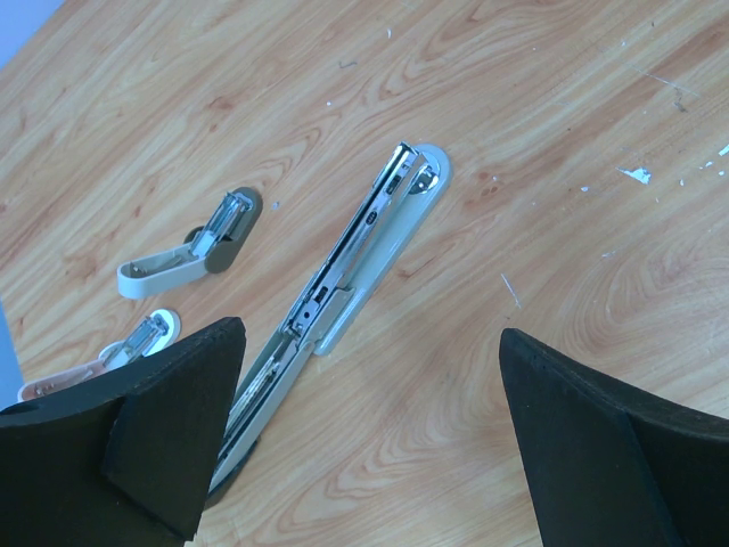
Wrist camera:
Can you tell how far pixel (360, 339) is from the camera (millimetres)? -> Around 288 mm.
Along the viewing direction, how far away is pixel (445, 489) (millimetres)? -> The camera is 256 mm from pixel (445, 489).
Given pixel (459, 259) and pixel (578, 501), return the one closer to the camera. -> It looks like pixel (578, 501) is nearer.
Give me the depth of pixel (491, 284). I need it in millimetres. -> I'd estimate 264 mm.
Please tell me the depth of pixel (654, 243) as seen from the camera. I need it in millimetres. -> Approximately 237 mm.
